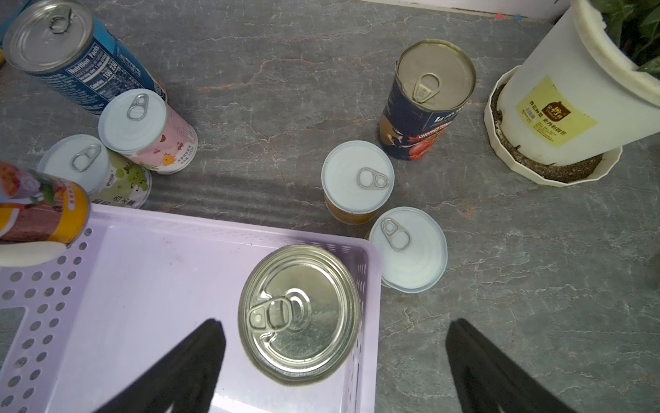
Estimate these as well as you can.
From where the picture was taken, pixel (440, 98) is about 21 cm away.
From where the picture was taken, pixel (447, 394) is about 25 cm away.
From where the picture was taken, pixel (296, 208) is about 30 cm away.
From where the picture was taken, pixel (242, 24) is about 36 cm away.
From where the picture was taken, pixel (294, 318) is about 17 cm away.
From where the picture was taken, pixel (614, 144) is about 24 cm away.
